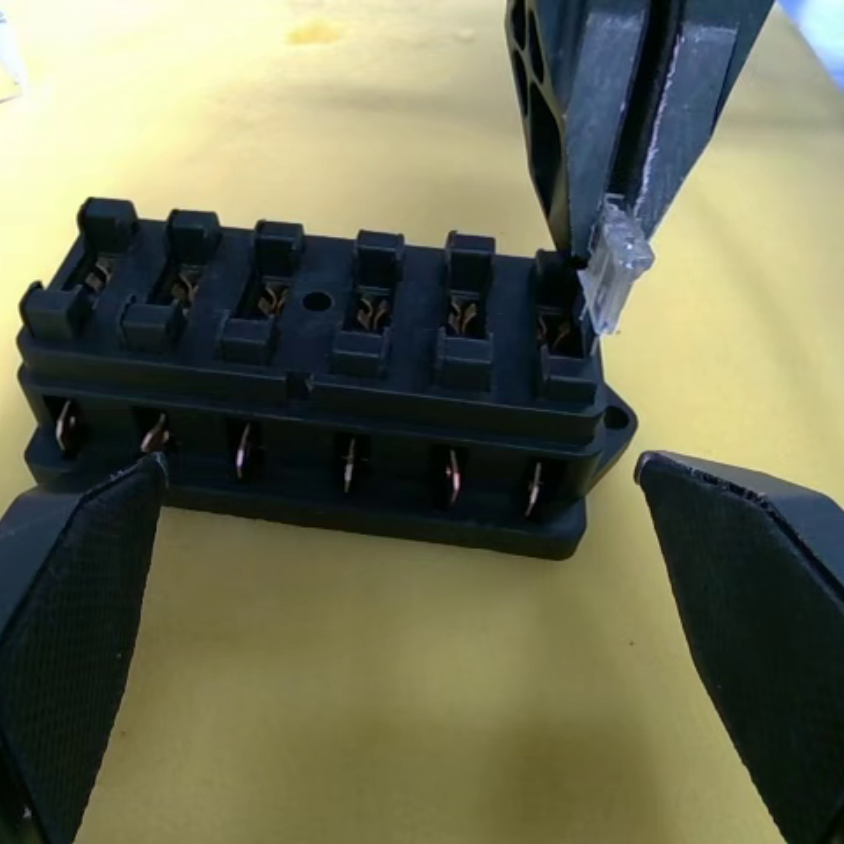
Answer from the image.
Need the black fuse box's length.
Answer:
10.3 centimetres
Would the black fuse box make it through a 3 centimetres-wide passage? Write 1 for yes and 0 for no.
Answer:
0
